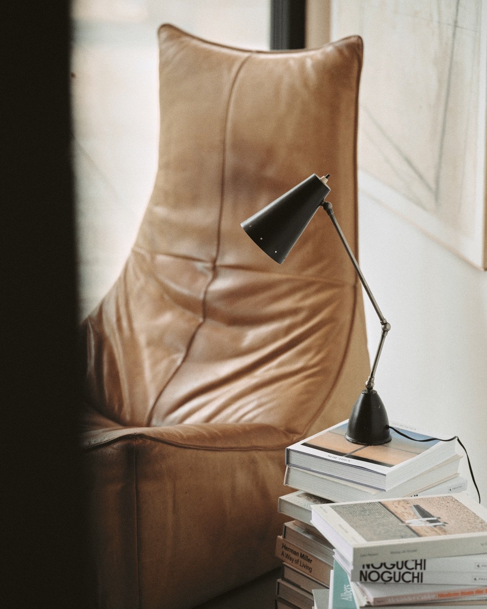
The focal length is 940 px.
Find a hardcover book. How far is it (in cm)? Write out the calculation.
Position in the image: (363, 493)
Opposite edges: (286, 484), (465, 480)
Apparent span = √((465 − 286)² + (484 − 480)²) = 179 px
Real span ≈ 31.3 cm
Depth = focal length × real span ÷ apparent span = 940 × 31.3 ÷ 179 = 164.4 cm
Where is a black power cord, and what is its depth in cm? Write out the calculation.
Position in the image: (444, 441)
Opposite edges: (389, 425), (479, 492)
Apparent span = √((479 − 389)² + (492 − 425)²) = 112 px
Real span ≈ 19.9 cm
Depth = focal length × real span ÷ apparent span = 940 × 19.9 ÷ 112 = 167.0 cm
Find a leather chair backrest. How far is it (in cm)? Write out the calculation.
Position in the image: (209, 265)
Opposite edges: (194, 421), (279, 52)
Apparent span = √((279 − 194)² + (421 − 52)²) = 379 px
Real span ≈ 89.8 cm
Depth = focal length × real span ÷ apparent span = 940 × 89.8 ÷ 379 = 222.7 cm
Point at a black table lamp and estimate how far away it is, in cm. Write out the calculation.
Position in the image: (279, 245)
Opposite edges: (285, 193), (383, 442)
Apparent span = √((383 − 285)² + (442 − 193)²) = 268 px
Real span ≈ 47.1 cm
Depth = focal length × real span ÷ apparent span = 940 × 47.1 ÷ 268 = 165.2 cm
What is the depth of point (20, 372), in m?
0.813
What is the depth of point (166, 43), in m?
2.459
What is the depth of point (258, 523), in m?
1.847
